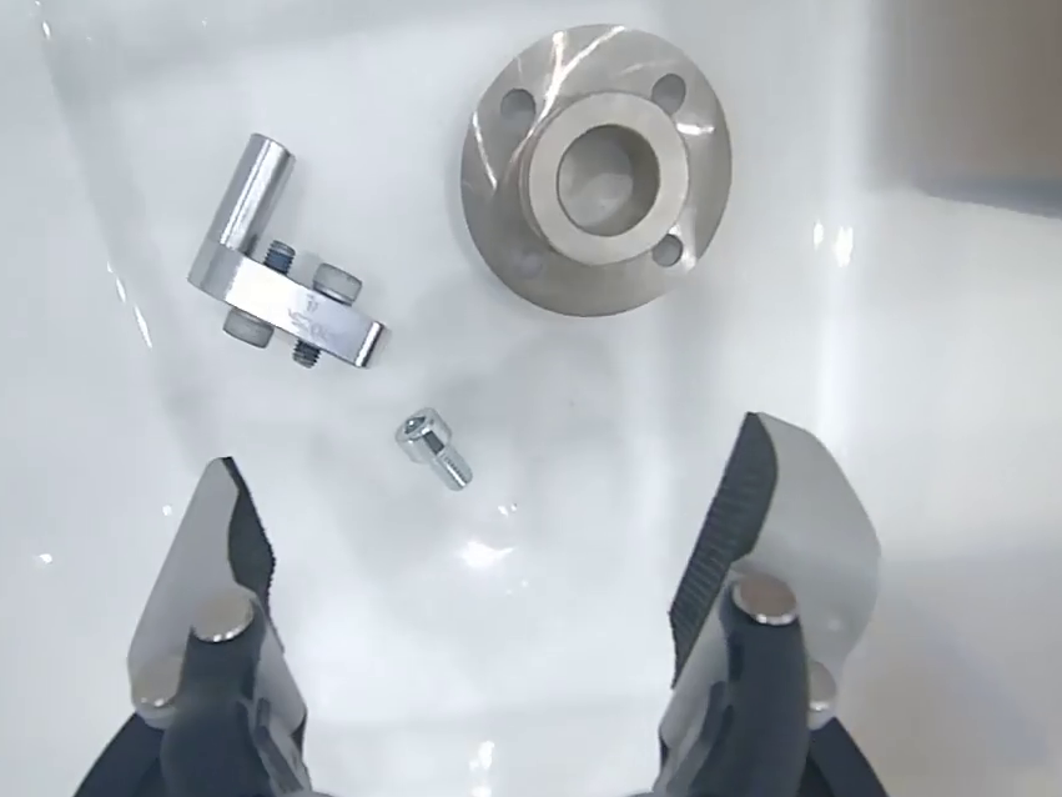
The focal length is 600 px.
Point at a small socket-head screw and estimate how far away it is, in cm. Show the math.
Position in the image: (436, 450)
Opposite edges: (408, 418), (468, 484)
Size in pixels = sqrt((468 - 408)^2 + (484 - 418)^2) = 89 px
Actual size: about 2.5 cm
Depth = focal length * actual size / size in pixels = 600 * 2.5 / 89 = 16.9 cm
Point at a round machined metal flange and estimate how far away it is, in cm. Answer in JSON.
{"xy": [594, 176], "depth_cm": 13.4}
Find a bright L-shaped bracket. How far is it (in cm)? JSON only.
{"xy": [282, 280], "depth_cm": 13.8}
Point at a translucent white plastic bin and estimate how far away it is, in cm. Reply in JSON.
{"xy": [977, 384], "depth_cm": 15.7}
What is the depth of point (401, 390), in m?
0.156
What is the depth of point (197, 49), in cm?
12.4
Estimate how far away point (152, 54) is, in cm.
12.4
